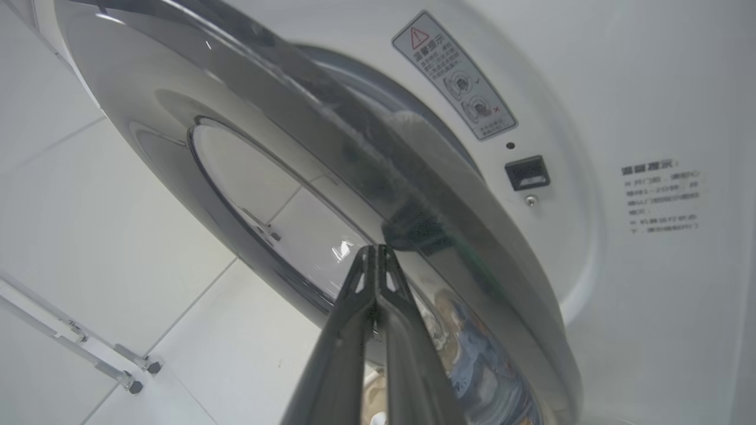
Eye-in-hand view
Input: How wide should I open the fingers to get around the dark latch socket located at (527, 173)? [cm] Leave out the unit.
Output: 2.2
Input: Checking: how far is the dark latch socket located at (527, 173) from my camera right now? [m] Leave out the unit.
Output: 0.175
